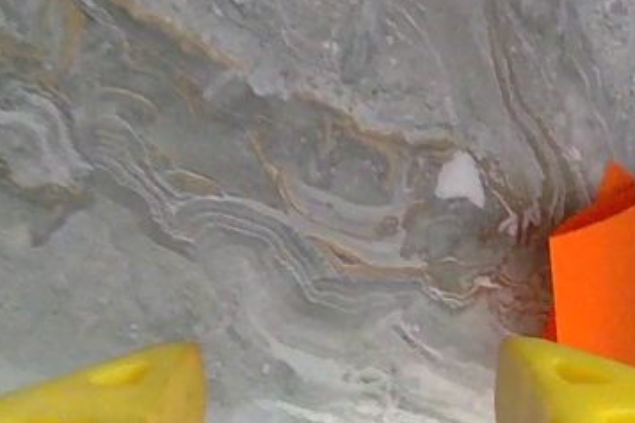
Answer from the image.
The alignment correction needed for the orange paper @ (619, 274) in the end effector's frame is 10.6 centimetres to the right and 10.0 centimetres down.
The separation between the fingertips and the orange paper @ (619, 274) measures 20.9 centimetres.
